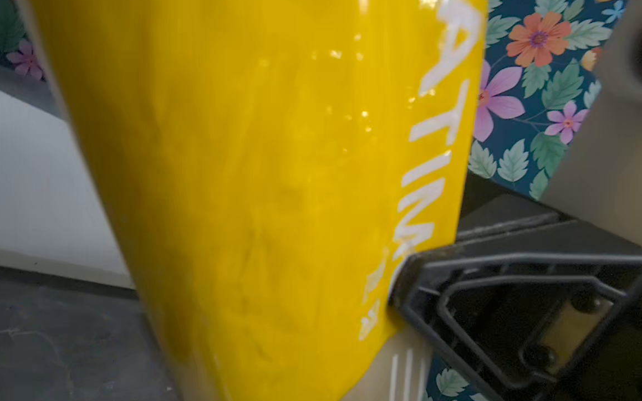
Could you check if the yellow pasta pack at [255, 149] is closer to the camera than 100 millimeters?
[A] Yes
[B] No
Answer: A
How far from the camera would you say point [341, 117] is?
[A] 19 millimeters
[B] 34 millimeters
[C] 116 millimeters
[D] 63 millimeters
Answer: D
Work out how far point [404, 238] is from the camera's viewpoint.
[A] 93 millimeters
[B] 143 millimeters
Answer: A
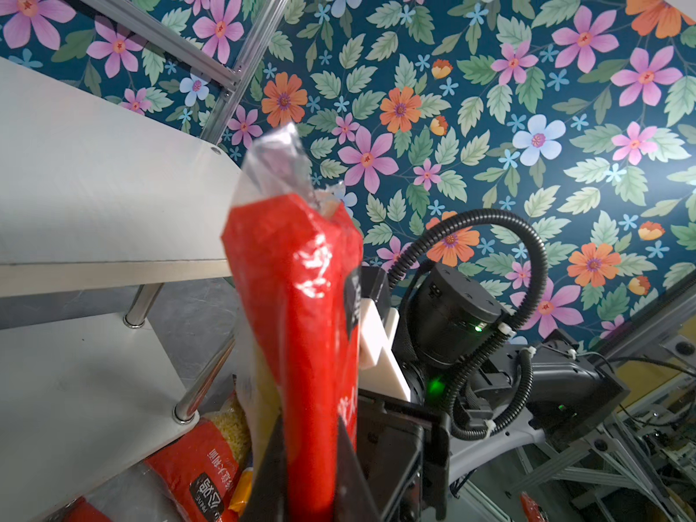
Could you check if the chrome shelf leg at [205, 379] is closer to the camera than 800 millimeters?
[A] No
[B] Yes
Answer: B
How far from the camera would you say point [591, 130] is?
[A] 934 millimeters
[B] 619 millimeters
Answer: B
Work out how far point [85, 138] is from the camera's viewpoint.
[A] 173 millimeters
[B] 108 millimeters
[C] 68 millimeters
[D] 277 millimeters
Answer: A
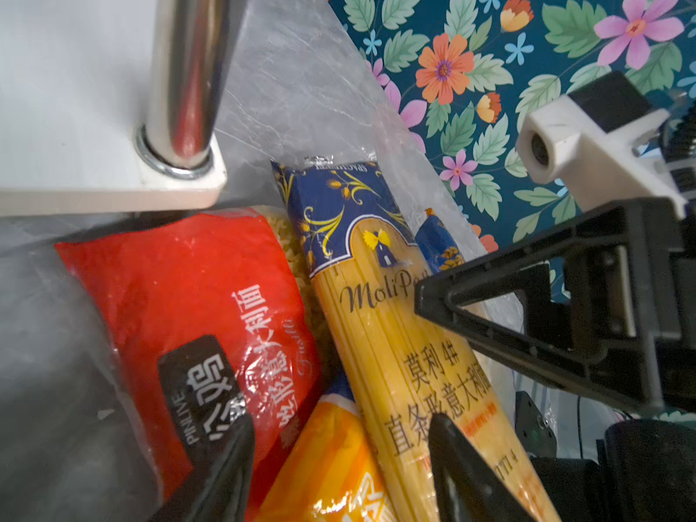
Could you check if the red macaroni bag at [197, 289] is closer to the camera than 190 millimeters?
[A] No
[B] Yes
Answer: B
How far from the camera would you say point [195, 106] is?
[A] 56 millimeters
[B] 196 millimeters
[C] 105 millimeters
Answer: C
Work out how far point [600, 286] is from the camera's viewpoint.
[A] 352 millimeters
[B] 639 millimeters
[C] 107 millimeters
[D] 194 millimeters
Answer: C
